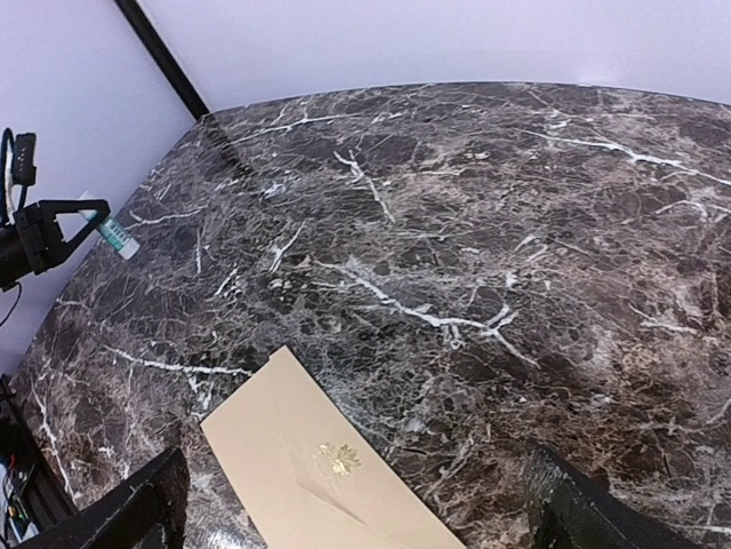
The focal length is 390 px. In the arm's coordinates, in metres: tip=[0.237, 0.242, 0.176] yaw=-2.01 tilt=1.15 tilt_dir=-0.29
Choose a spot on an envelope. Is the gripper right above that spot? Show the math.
Envelope: pixel (308, 479)
Going straight down, the gripper lands at: (441, 511)
Offset right in the picture ≈ -0.092 m
Offset up in the picture ≈ 0.027 m
Picture right, in the arm's axes = (cos(yaw), sin(yaw)) = (cos(-2.01), sin(-2.01)) = (-0.425, -0.905)
Picture up, in the arm's axes = (-sin(yaw), cos(yaw)) = (0.905, -0.425)
Move = offset right * picture right + offset up * picture up = -0.092 * (-0.425, -0.905) + 0.027 * (0.905, -0.425) = (0.064, 0.072) m
Goal = tip + move = (0.237, 0.242) + (0.064, 0.072) = (0.301, 0.314) m
Length of the move = sqrt(0.064^2 + 0.072^2) = 0.096 m
Lined up (within 0.02 m)? 0.096 >= 0.02, so no
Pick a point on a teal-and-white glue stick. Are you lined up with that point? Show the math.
Teal-and-white glue stick: pixel (110, 229)
Going straight down, the gripper lands at: (441, 511)
Offset right in the picture ≈ -0.294 m
Offset up in the picture ≈ 0.244 m
Picture right, in the arm's axes = (cos(yaw), sin(yaw)) = (cos(-2.01), sin(-2.01)) = (-0.425, -0.905)
Picture up, in the arm's axes = (-sin(yaw), cos(yaw)) = (0.905, -0.425)
Move = offset right * picture right + offset up * picture up = -0.294 * (-0.425, -0.905) + 0.244 * (0.905, -0.425) = (0.346, 0.162) m
Goal = tip + move = (0.237, 0.242) + (0.346, 0.162) = (0.583, 0.404) m
Length of the move = sqrt(0.346^2 + 0.162^2) = 0.382 m
Lined up (within 0.02 m)? 0.382 >= 0.02, so no
